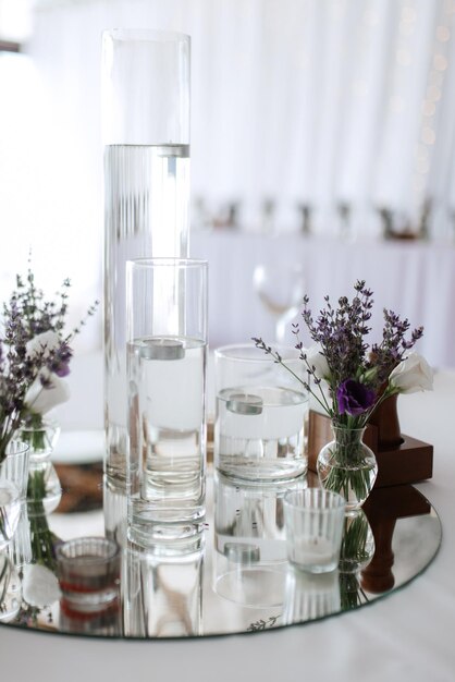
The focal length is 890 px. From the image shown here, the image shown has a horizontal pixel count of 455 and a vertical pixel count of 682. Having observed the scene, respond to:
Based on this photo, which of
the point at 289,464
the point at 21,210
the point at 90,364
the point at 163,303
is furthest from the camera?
the point at 21,210

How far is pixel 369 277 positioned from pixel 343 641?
368 centimetres

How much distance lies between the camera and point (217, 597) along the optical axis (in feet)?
2.52

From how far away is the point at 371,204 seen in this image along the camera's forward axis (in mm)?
5633

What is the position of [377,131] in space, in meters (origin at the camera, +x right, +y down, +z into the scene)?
(0.93, -1.31, 5.55)

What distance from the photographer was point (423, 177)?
5.46 meters

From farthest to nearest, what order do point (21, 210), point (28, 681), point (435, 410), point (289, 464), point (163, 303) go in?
point (21, 210), point (435, 410), point (289, 464), point (163, 303), point (28, 681)

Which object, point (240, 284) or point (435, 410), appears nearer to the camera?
point (435, 410)

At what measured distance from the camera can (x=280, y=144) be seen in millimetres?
5934

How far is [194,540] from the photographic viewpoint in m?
0.89

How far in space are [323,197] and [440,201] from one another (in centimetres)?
78

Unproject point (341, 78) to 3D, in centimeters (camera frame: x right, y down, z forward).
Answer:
(72, -166, 566)

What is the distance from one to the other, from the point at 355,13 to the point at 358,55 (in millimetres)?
249

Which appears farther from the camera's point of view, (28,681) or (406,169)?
(406,169)

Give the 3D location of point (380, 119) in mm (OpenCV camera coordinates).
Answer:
(952, -1379, 5543)

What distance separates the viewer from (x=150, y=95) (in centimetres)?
102

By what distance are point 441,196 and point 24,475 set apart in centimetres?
485

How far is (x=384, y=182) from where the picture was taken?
5.60 m

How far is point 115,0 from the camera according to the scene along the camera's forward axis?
21.1 feet

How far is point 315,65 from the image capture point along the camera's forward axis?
5.76 meters

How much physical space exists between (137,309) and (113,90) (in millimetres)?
273

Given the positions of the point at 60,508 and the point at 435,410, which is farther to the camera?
the point at 435,410

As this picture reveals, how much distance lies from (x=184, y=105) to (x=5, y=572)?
554 mm
